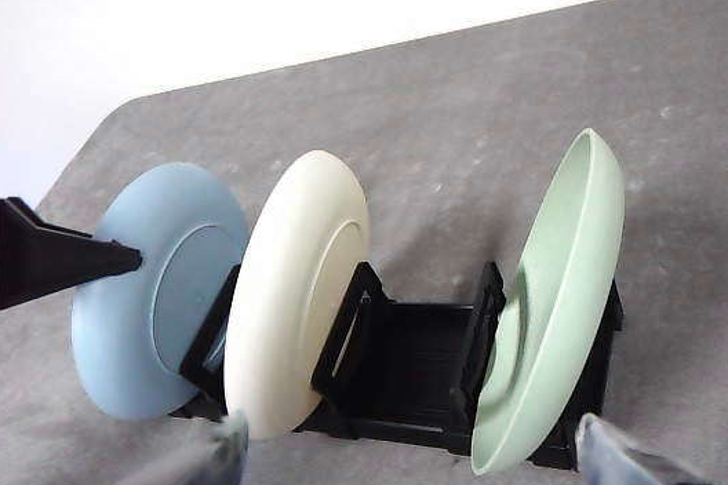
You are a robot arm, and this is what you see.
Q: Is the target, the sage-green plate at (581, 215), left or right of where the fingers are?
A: For the sage-green plate at (581, 215), it's right.
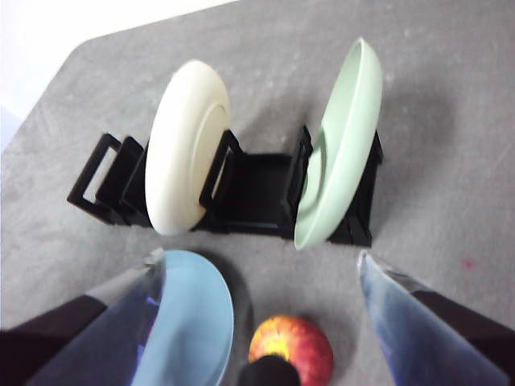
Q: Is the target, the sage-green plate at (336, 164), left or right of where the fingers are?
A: For the sage-green plate at (336, 164), it's right.
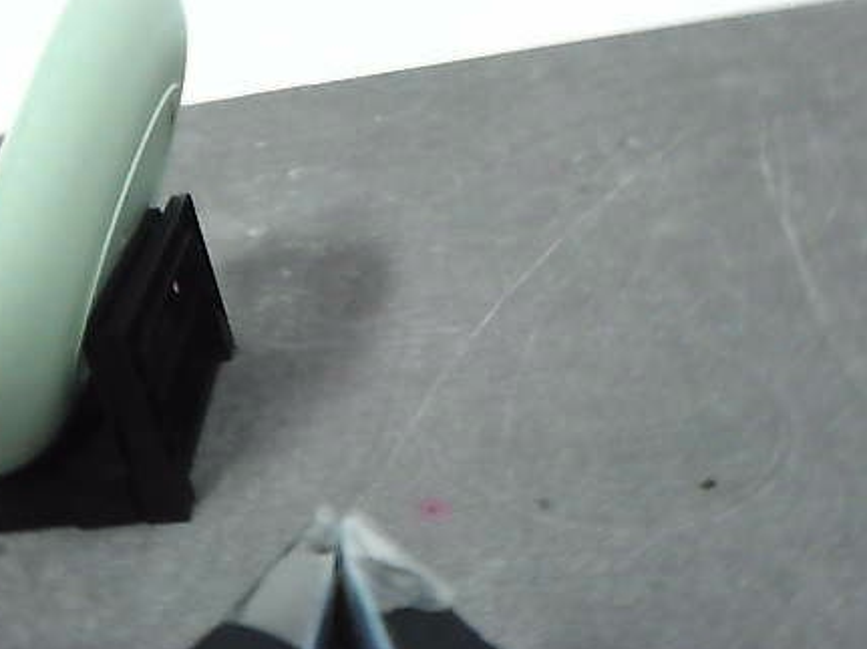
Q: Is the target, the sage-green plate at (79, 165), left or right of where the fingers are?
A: For the sage-green plate at (79, 165), it's left.
